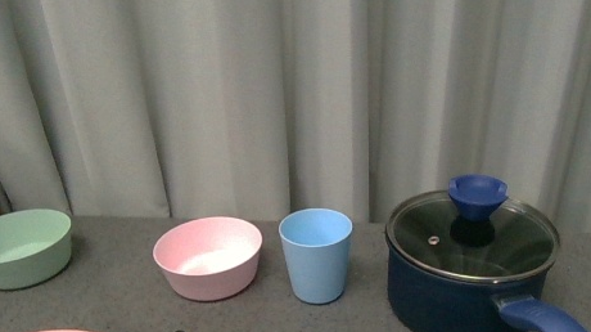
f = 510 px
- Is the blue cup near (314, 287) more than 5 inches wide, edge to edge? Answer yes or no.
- no
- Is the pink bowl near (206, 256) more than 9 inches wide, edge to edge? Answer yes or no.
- no
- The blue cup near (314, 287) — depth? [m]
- about 0.546 meters
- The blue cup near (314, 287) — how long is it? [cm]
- about 10.5 centimeters
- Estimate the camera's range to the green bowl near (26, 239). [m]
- about 0.644 meters
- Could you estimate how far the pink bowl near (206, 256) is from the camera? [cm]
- about 62.5 centimeters
